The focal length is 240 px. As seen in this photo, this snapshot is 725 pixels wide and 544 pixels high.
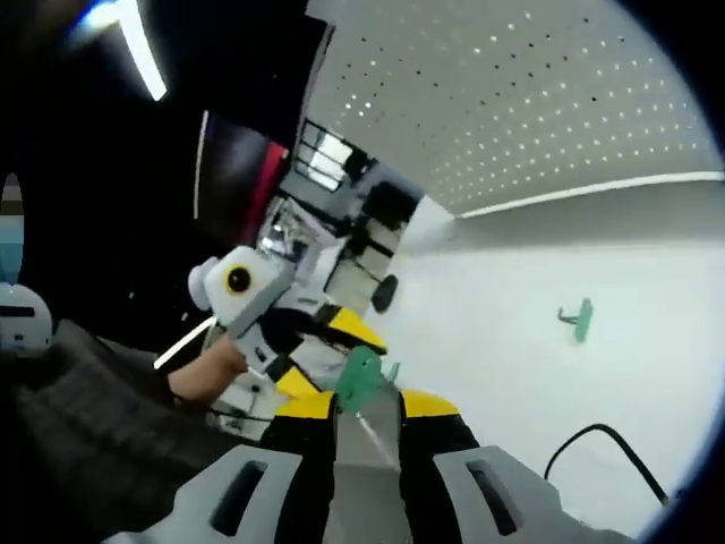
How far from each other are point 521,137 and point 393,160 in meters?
0.24

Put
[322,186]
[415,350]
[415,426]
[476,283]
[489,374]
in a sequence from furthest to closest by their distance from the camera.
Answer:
[322,186]
[415,350]
[476,283]
[489,374]
[415,426]

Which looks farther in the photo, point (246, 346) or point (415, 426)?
point (246, 346)

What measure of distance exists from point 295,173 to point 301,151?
620mm

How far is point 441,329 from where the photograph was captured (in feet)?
1.23

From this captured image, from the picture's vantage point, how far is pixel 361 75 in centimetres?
23.0

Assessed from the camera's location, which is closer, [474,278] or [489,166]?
[489,166]

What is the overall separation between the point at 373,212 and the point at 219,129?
2388 millimetres

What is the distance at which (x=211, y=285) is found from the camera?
6.98 inches

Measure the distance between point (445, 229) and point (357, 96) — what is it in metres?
0.34

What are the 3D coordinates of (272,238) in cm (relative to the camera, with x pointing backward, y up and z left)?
(-489.7, 91.5, 205.4)

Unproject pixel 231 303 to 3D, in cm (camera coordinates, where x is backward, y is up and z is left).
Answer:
(-18.8, -2.0, 11.9)

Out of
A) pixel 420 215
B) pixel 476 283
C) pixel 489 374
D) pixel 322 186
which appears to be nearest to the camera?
pixel 489 374

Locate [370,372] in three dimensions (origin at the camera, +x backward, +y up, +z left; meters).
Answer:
(-0.151, -0.061, -0.003)

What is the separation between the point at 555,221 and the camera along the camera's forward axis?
0.25 meters

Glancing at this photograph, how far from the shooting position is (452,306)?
0.38 m

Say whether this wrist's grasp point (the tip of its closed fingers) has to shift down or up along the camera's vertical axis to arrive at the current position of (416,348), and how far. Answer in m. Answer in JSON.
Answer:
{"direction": "down", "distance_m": 0.064}

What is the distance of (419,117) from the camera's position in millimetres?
268

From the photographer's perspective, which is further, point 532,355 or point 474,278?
point 474,278

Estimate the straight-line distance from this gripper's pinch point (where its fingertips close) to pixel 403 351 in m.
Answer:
0.32

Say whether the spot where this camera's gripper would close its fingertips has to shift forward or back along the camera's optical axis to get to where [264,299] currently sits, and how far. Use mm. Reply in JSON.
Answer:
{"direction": "forward", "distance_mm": 83}

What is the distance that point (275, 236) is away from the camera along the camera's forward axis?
15.910 feet

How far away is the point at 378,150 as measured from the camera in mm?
382

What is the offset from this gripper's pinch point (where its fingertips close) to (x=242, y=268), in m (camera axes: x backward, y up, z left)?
(-0.063, 0.066, 0.120)

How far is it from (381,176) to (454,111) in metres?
2.43

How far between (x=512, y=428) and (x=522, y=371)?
0.218 ft

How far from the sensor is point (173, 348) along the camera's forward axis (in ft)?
12.17
